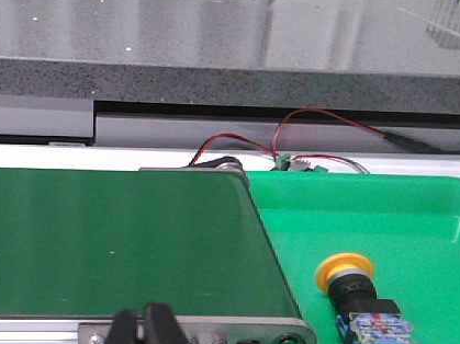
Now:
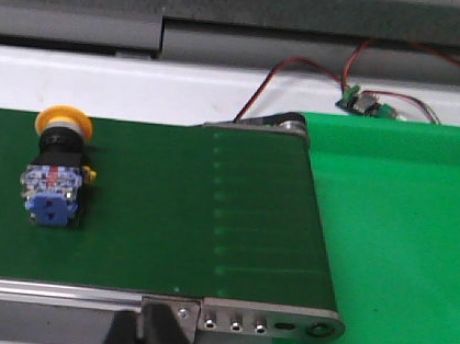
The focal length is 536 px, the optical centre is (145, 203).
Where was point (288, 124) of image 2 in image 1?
[225, 165]
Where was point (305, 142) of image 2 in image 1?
[245, 181]
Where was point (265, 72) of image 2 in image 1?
[197, 148]
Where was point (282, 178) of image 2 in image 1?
[225, 207]
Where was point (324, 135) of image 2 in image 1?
[264, 188]
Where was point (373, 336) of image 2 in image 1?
out of view
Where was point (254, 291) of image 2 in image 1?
[208, 307]
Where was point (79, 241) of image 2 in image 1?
[1, 275]
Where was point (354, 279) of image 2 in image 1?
[319, 319]
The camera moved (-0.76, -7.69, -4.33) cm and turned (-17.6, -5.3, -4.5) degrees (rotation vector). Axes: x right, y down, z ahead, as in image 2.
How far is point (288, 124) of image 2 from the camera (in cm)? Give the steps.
Same point in image 1: (225, 165)
Lens distortion: small
Without the rotation = (225, 165) rotated by (17.6, 5.3, 4.5) degrees = (295, -3)
Parallax in y = -3 - 124 = -127 px
Pixels from centre = -3 - 203 = -206 px
Depth = (focal length × move down - pixels from centre × move ahead) / parallax = (536 × (-7.69) - (-206) × (-4.33)) / (-127) = (-4121.84 - 891.98) / (-127) = -5013.82 / (-127) = 39.5 cm
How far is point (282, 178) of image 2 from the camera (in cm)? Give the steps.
Same point in image 1: (225, 207)
Lens distortion: small
Without the rotation = (225, 207) rotated by (17.6, 5.3, 4.5) degrees = (288, 45)
Parallax in y = 45 - 178 = -133 px
Pixels from centre = 45 - 203 = -158 px
Depth = (focal length × move down - pixels from centre × move ahead) / parallax = (536 × (-7.69) - (-158) × (-4.33)) / (-133) = (-4121.84 - 684.14) / (-133) = -4805.98 / (-133) = 36.1 cm
